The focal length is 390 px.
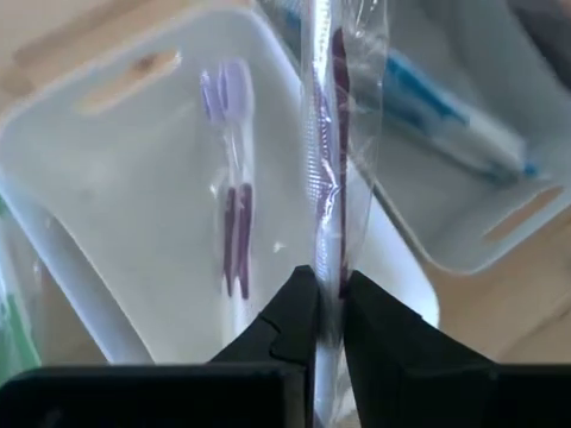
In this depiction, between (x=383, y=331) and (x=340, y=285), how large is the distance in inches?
0.88

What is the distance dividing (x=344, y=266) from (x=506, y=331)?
242mm

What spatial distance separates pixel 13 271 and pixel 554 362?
348 millimetres

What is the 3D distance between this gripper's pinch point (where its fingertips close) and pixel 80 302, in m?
0.135

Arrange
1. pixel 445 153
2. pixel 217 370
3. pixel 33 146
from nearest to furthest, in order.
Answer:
1. pixel 217 370
2. pixel 33 146
3. pixel 445 153

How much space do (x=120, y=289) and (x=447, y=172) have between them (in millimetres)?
226

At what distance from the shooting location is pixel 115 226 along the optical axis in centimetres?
22.9

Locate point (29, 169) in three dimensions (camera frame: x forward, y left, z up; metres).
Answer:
(0.179, 0.119, 0.021)

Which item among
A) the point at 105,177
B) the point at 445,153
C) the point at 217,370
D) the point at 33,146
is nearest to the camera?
the point at 217,370

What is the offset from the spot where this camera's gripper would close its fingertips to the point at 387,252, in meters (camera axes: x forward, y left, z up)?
(0.084, -0.039, 0.001)

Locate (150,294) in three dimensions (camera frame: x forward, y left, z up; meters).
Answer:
(0.231, 0.081, -0.048)

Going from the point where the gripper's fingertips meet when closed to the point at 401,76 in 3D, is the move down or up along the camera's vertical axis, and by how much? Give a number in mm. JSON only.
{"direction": "up", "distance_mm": 98}

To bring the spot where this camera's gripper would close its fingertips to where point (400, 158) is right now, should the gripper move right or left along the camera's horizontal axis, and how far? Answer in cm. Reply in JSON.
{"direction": "right", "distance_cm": 6.7}

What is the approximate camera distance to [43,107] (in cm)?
17.4

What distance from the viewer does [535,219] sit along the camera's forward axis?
196mm

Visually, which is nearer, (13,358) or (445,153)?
(13,358)

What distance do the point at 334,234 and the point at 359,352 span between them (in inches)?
1.03

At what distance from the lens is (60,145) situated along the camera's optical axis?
0.196m

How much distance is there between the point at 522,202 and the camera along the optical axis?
22.2 centimetres

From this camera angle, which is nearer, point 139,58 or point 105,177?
point 139,58

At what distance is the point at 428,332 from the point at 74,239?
175 millimetres

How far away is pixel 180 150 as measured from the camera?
24.3cm

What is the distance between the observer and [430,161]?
26.8cm

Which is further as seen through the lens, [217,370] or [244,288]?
[244,288]

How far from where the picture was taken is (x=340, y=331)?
97 millimetres

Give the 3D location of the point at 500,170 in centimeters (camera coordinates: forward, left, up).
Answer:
(25.2, -14.3, 2.9)

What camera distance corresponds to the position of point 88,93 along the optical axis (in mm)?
185
